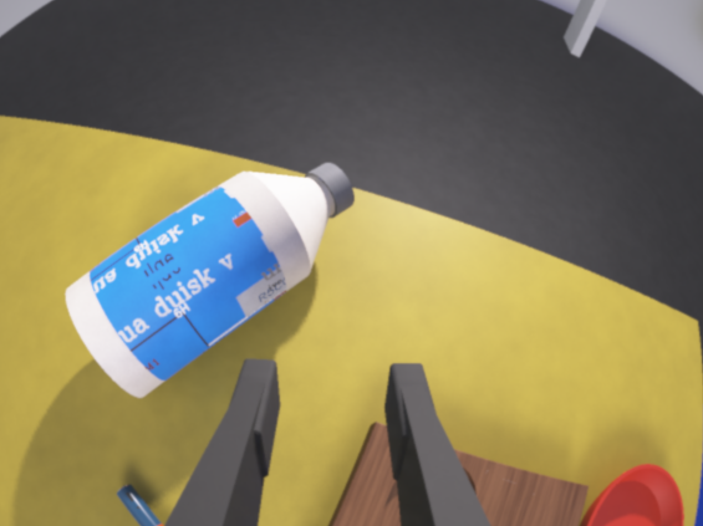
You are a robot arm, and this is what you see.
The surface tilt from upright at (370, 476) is 90°.
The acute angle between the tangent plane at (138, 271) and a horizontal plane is 4°.
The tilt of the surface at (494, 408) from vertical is 90°.
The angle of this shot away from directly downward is 31°.
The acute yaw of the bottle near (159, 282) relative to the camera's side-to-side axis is 42°.
